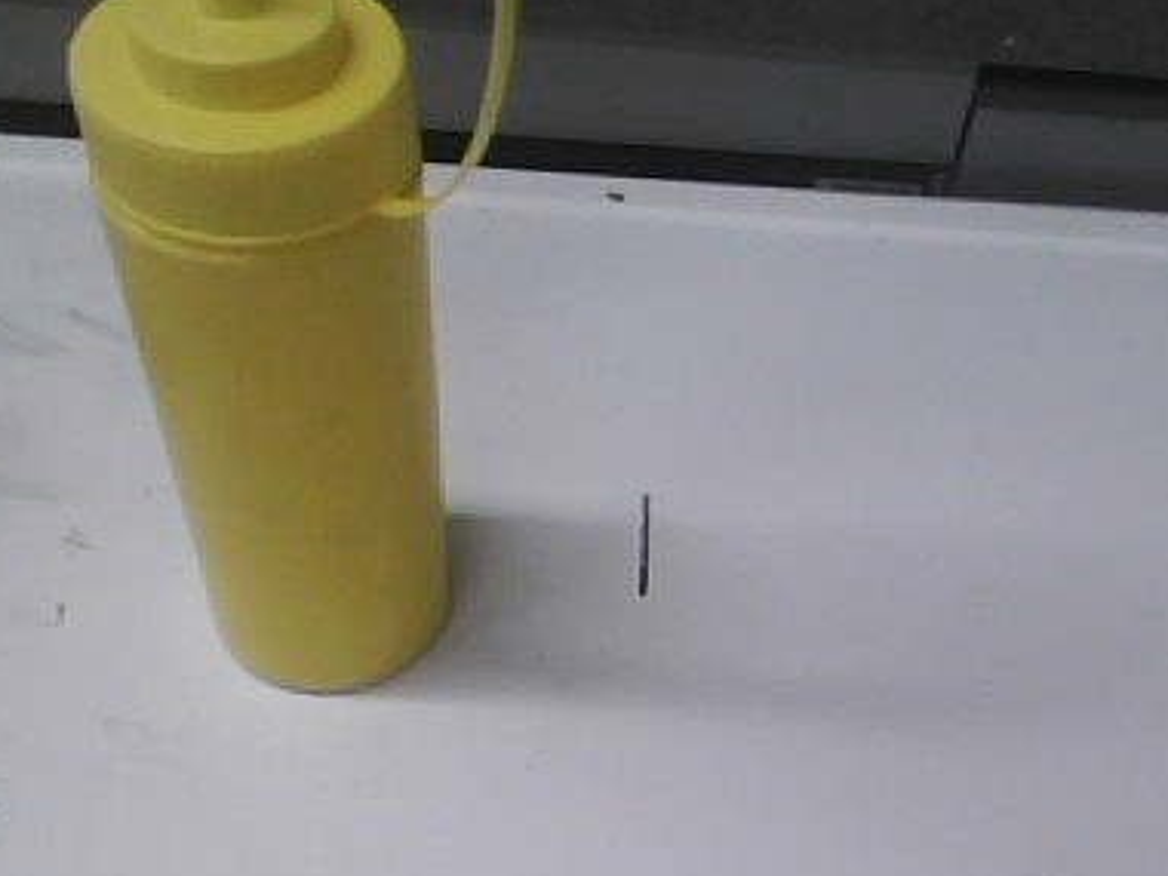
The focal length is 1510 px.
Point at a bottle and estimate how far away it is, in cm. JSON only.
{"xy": [241, 87], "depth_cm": 26.2}
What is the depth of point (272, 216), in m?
0.270
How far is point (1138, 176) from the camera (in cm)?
53.1
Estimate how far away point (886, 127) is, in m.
0.519
